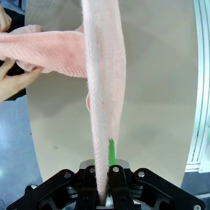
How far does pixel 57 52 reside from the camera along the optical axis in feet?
1.19

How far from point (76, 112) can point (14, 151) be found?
1.73 meters

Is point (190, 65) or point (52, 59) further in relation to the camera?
point (190, 65)

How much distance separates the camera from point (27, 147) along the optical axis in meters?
1.70

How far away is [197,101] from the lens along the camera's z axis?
58.3cm

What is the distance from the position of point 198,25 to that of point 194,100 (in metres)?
0.34

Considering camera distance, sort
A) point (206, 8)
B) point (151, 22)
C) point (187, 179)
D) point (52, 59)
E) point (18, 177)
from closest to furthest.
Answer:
1. point (52, 59)
2. point (151, 22)
3. point (206, 8)
4. point (187, 179)
5. point (18, 177)

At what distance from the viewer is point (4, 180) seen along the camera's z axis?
1948 mm

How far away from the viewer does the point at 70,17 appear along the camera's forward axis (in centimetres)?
46.4

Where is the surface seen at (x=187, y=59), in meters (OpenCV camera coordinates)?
(0.256, -0.143, 0.432)

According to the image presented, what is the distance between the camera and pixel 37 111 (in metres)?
0.56

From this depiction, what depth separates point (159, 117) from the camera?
0.49 m

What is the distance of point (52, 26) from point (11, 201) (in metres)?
2.90

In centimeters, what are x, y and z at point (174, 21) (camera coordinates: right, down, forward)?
(21.6, -26.1, 41.2)

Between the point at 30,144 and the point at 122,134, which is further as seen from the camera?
the point at 30,144

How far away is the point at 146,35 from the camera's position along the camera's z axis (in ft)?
1.44

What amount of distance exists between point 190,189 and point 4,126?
2427 mm
